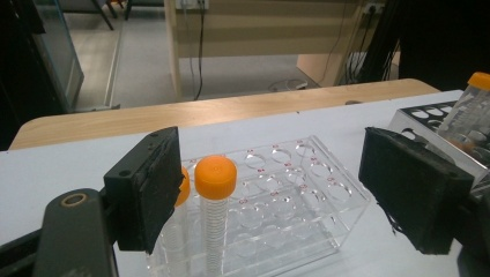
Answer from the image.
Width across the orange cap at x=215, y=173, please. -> approximately 2.0cm
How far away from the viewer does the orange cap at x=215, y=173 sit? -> approximately 12.1cm
